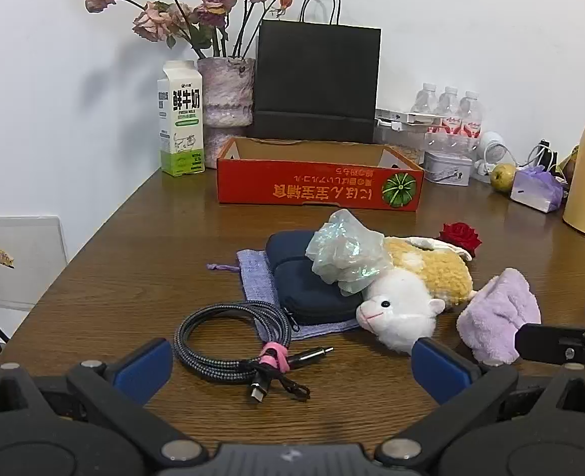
1. Point (x=278, y=106) vs point (x=228, y=359): is the first one nearer the camera?
No.
2. Is point (x=273, y=223) nearer to the camera than point (x=55, y=66), or the other way round?
Point (x=273, y=223).
3. depth of point (x=493, y=191) relative to point (x=221, y=152), how much more
Roughly is fine.
20 cm.
